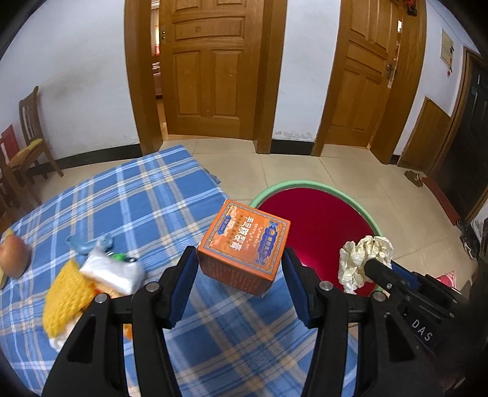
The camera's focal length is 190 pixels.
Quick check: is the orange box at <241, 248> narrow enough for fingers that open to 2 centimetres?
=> Nope.
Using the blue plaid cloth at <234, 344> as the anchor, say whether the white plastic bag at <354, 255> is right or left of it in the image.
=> Right.
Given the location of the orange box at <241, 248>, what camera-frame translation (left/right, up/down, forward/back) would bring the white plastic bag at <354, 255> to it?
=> 9.9 centimetres to the left, 2.0 centimetres up and 3.2 centimetres back.
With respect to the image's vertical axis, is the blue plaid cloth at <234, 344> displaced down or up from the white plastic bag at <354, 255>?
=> Down.
